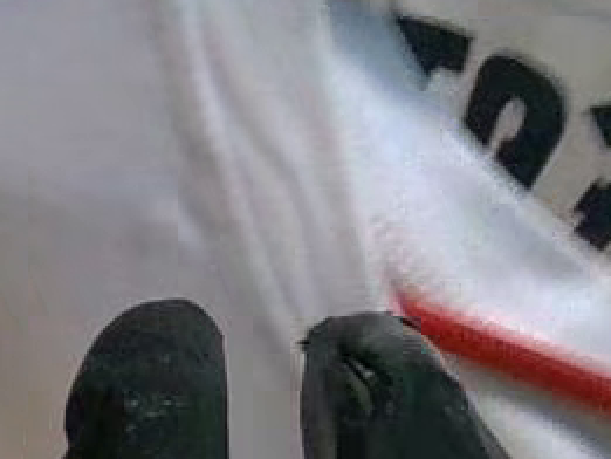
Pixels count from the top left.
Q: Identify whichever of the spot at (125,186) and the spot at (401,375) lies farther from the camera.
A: The spot at (125,186)
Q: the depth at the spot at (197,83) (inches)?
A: 6.4 inches
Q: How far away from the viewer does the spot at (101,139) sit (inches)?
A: 6.7 inches
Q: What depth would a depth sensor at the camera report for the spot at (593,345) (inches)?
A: 7.1 inches
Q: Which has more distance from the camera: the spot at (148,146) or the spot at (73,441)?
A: The spot at (148,146)
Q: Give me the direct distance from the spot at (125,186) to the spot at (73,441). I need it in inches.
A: 4.0 inches
